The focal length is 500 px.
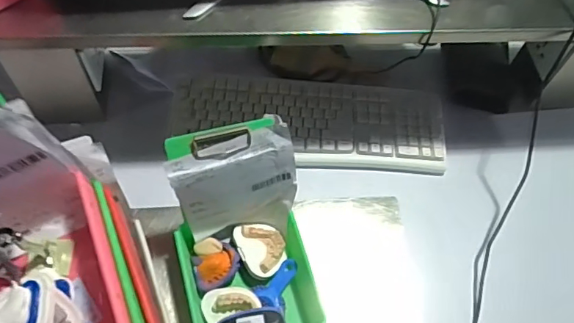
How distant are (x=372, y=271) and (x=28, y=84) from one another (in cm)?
53.8

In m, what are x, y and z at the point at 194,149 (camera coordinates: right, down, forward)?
(-0.102, -0.013, 0.554)

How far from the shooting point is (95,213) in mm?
479

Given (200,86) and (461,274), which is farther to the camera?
(200,86)

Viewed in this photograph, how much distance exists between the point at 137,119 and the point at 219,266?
285mm

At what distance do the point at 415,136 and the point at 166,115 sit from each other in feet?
1.268

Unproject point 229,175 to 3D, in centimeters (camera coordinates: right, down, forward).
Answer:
(-6.7, 1.6, 57.8)

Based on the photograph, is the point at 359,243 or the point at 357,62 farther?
the point at 357,62

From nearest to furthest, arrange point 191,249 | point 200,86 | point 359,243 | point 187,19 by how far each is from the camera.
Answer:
point 187,19, point 191,249, point 359,243, point 200,86

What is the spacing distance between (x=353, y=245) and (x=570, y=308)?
606 mm

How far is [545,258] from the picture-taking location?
109.1cm

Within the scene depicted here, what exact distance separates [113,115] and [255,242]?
31.8 centimetres

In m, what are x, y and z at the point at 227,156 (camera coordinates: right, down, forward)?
(-0.068, -0.005, 0.566)

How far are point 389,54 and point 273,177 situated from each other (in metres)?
0.352

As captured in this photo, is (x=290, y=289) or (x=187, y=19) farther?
(x=290, y=289)

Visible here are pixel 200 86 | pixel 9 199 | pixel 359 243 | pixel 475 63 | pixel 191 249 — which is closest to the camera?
pixel 9 199

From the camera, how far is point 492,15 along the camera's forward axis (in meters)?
0.628

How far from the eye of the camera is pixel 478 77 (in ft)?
2.853

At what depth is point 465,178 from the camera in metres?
0.772

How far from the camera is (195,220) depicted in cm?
62.5

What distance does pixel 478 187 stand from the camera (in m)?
0.758

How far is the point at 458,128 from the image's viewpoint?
2.717 feet

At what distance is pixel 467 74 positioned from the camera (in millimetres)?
871
